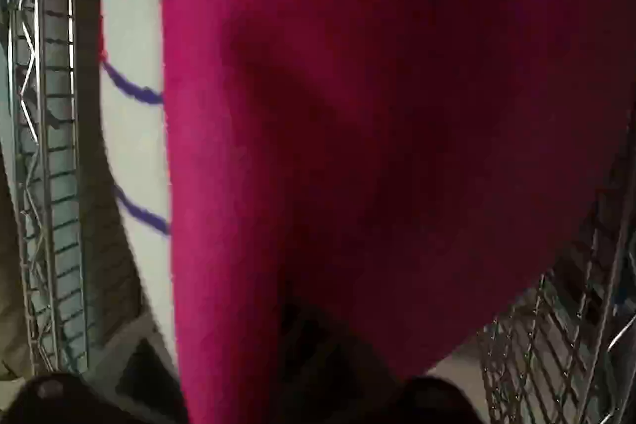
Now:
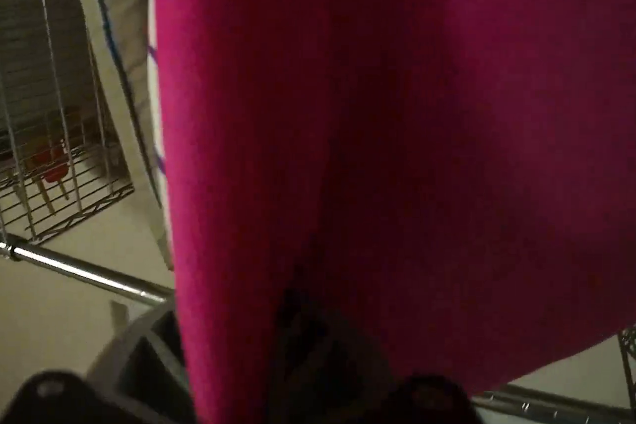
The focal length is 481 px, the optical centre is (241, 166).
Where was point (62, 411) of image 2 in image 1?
on the gripper
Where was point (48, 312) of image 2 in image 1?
out of view
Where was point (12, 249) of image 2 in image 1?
out of view
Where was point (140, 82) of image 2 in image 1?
out of view
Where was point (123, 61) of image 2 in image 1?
out of view
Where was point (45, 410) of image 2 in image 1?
on the gripper
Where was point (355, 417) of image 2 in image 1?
on the gripper
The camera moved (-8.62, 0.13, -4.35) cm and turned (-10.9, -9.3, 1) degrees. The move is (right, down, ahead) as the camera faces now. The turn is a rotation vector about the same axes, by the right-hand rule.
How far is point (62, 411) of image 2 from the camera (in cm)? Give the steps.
In image 1: it moves with the camera, so can't triangulate
Depth ≈ 6.8 cm
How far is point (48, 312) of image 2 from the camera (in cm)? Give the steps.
In image 1: out of view, so can't triangulate
Depth ≈ 158.8 cm
